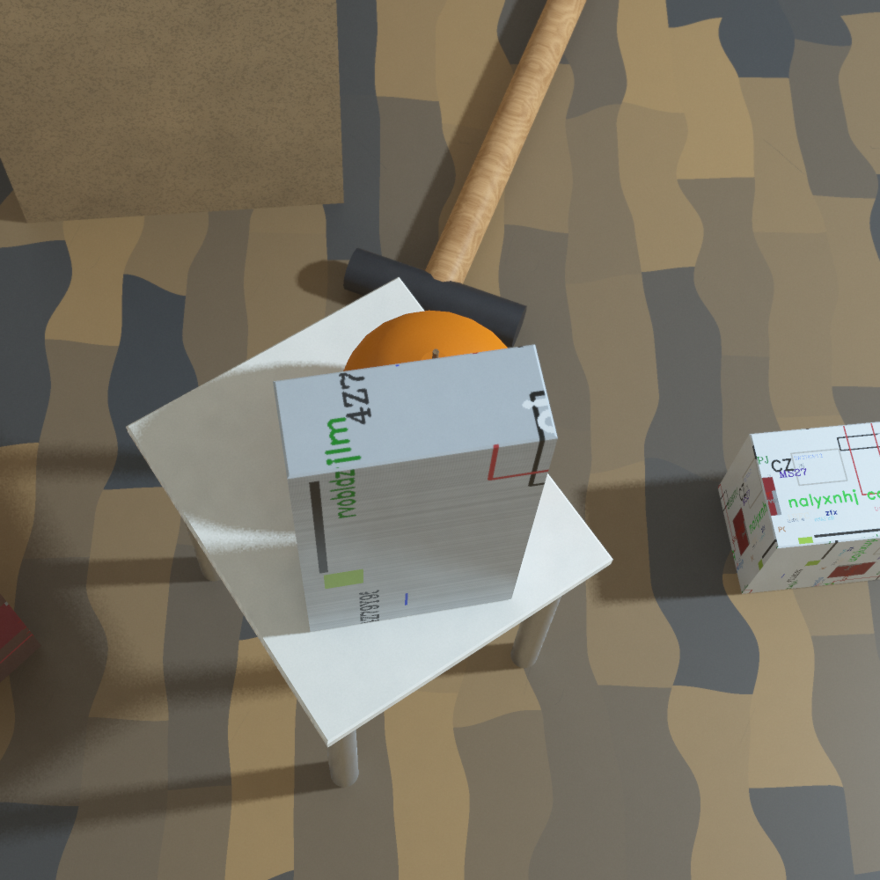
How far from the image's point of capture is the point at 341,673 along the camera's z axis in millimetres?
562

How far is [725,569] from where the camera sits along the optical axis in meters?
0.773

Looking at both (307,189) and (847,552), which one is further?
(307,189)

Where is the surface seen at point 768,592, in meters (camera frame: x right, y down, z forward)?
(0.187, 0.087, 0.769)

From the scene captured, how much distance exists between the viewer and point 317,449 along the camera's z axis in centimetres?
42.5

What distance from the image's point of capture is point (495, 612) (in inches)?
22.67

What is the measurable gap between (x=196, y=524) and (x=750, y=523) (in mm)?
316

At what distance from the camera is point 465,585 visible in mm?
550

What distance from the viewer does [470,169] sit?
34.80 inches

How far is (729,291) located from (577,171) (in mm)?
129

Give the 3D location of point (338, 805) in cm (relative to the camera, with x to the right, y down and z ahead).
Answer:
(-5.3, 19.2, 70.8)

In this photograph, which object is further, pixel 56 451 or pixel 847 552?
pixel 56 451

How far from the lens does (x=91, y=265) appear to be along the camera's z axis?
0.841 meters

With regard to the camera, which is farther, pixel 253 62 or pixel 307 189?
pixel 307 189

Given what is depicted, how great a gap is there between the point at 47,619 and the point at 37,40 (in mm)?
311

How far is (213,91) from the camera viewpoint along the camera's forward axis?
758 millimetres

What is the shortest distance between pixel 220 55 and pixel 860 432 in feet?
1.320
